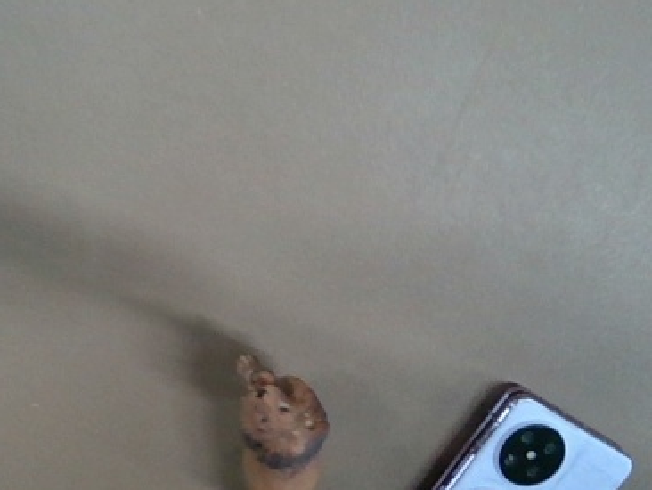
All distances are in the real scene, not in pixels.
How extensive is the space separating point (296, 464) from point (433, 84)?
161 millimetres

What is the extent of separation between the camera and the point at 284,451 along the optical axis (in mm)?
244

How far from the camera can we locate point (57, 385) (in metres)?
0.294

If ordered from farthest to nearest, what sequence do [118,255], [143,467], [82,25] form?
[143,467]
[118,255]
[82,25]

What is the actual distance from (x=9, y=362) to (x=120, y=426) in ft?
0.186

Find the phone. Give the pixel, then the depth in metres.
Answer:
(529,481), 0.325 metres

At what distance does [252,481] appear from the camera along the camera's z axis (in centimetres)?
27.3

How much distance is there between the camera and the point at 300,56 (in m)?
0.281

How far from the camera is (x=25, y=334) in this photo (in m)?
0.287

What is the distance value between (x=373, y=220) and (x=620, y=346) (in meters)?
0.134

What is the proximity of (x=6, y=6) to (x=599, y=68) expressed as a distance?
24.0 cm

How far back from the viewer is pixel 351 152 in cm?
29.3

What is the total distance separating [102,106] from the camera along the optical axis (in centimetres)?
27.3

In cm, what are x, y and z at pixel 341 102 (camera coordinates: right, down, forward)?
(0.5, -5.8, 28.7)

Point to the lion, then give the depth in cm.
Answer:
[280,465], 25.1 cm

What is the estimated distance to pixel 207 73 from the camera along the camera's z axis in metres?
0.277

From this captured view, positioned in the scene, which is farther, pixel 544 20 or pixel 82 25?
pixel 544 20

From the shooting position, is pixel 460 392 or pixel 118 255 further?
pixel 460 392

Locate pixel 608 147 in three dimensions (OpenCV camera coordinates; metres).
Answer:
(0.119, -0.041, 0.309)
